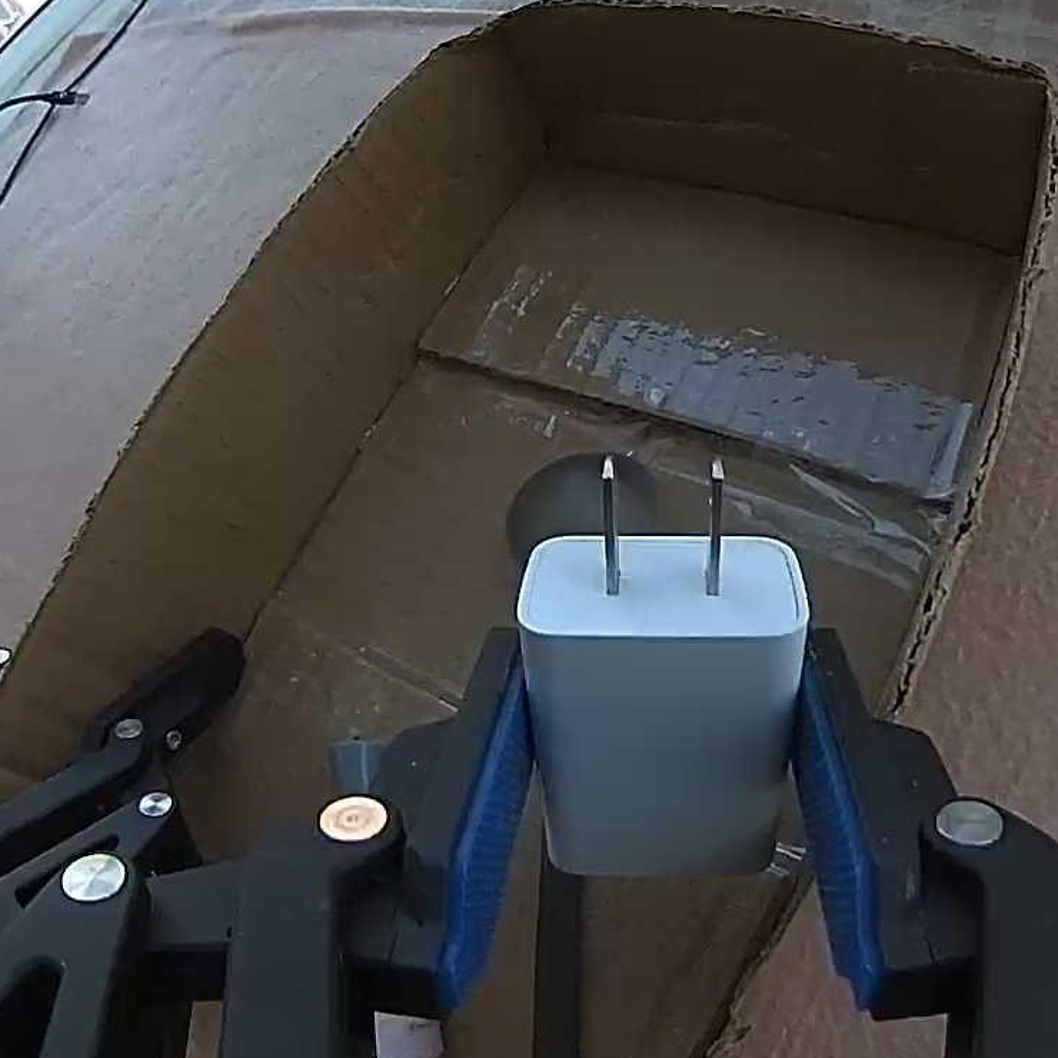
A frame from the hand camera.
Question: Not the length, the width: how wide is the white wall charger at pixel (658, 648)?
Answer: 3.3 centimetres

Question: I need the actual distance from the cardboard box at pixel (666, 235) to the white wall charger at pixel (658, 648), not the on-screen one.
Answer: 17.2 centimetres

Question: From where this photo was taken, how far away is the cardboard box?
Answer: 25.2 centimetres

